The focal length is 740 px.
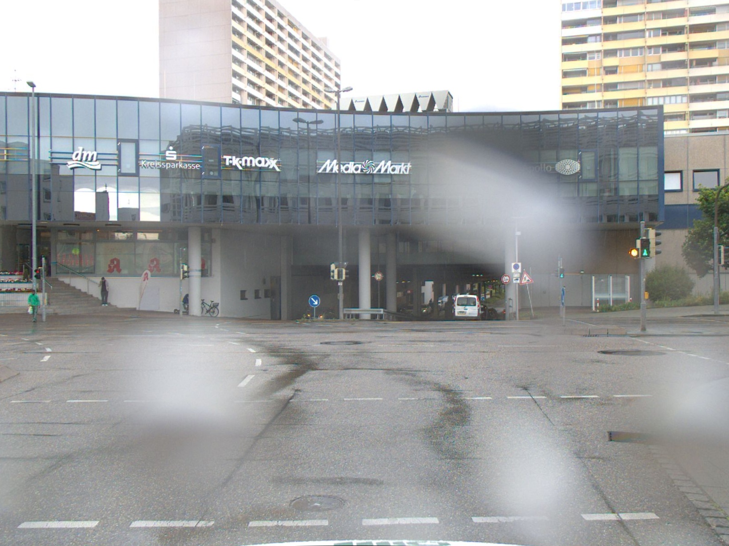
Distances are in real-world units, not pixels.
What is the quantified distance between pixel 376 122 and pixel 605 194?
50.3 feet

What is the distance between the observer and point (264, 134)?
149ft

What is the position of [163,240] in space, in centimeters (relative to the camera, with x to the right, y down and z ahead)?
(-1322, -202, 4811)

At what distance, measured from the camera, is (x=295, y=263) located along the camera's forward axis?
60666 mm

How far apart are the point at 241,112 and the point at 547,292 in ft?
85.3

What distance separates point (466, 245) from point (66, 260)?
94.5 feet

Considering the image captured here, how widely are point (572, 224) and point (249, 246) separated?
22.8 metres

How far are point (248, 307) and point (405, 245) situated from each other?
1327 centimetres

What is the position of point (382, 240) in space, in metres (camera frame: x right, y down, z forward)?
(1.47, -2.51, 58.71)

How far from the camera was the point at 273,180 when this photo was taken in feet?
151

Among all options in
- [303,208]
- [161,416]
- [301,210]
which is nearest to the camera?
[161,416]

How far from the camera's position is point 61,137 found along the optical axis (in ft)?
137

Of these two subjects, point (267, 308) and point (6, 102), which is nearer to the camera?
point (6, 102)

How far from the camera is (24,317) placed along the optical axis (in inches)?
1592

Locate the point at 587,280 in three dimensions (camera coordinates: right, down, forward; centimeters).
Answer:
(1644, 48, 5449)

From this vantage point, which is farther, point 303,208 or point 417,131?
point 417,131

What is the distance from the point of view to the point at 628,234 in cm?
5365

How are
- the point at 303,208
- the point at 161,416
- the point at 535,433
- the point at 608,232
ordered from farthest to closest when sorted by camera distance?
the point at 608,232, the point at 303,208, the point at 161,416, the point at 535,433

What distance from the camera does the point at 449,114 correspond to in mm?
47659

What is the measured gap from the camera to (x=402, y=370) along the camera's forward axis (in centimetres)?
1280

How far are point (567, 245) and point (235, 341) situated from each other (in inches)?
1534

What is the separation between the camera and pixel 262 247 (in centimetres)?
5627

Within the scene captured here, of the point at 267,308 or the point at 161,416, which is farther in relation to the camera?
the point at 267,308
